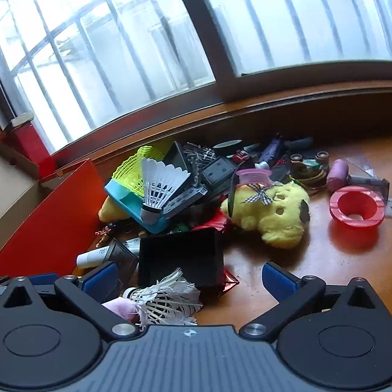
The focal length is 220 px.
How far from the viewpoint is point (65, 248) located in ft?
1.02

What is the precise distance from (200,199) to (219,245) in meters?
0.09

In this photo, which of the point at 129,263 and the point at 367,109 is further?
the point at 367,109

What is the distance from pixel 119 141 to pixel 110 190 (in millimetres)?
217

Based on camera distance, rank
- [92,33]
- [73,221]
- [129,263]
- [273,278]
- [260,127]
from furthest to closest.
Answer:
[92,33]
[260,127]
[73,221]
[129,263]
[273,278]

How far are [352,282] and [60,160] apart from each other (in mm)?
764

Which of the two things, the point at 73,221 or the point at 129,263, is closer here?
the point at 129,263

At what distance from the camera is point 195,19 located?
0.36 metres

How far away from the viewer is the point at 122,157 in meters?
0.45

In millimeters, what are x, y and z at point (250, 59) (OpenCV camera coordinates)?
(149, -376, 520)

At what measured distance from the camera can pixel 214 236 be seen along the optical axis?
0.709ft

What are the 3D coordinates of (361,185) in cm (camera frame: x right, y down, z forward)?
(21.1, -1.7, 22.9)

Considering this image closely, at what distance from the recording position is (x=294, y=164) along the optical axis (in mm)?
290

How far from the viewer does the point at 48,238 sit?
0.29m

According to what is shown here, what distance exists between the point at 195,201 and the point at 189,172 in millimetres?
51

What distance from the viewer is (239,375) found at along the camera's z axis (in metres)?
0.04

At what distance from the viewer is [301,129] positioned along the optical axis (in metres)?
0.37
